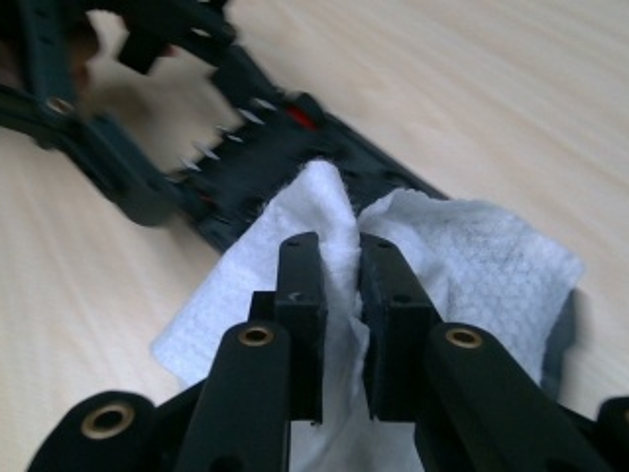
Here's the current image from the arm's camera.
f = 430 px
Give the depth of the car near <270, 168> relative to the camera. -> ~167 millimetres
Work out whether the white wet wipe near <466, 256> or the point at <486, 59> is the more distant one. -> The point at <486, 59>
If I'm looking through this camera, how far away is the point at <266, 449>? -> ~46 millimetres
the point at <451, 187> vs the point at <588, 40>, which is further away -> The point at <588, 40>
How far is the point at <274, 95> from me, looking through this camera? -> ~185 millimetres
